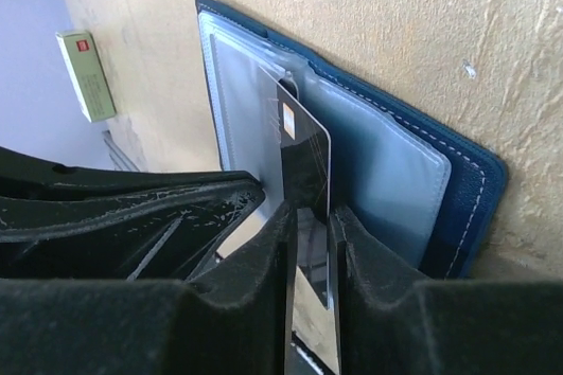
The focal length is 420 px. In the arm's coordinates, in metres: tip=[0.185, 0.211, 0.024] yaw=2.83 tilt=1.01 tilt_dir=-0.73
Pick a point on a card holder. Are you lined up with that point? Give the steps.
Card holder: at (477, 179)
Where the gripper would land if lowered straight down: (316, 206)
Offset right in the picture ≈ 0.054 m
Offset up in the picture ≈ 0.036 m
Picture right, in the arm's axes = (cos(yaw), sin(yaw)) = (cos(2.83), sin(2.83)) = (-0.952, 0.307)
Picture up, in the arm's axes = (-sin(yaw), cos(yaw)) = (-0.307, -0.952)
Move = offset right × picture right + offset up × picture up = 0.054 × (-0.952, 0.307) + 0.036 × (-0.307, -0.952) = (-0.062, -0.018) m
Goal = tip + move = (0.185, 0.211) + (-0.062, -0.018) = (0.123, 0.193) m
Length of the move = √((-0.062)² + (-0.018)²) = 0.065 m
Lined up (within 0.02 m)? 0.065 ≥ 0.02, so no
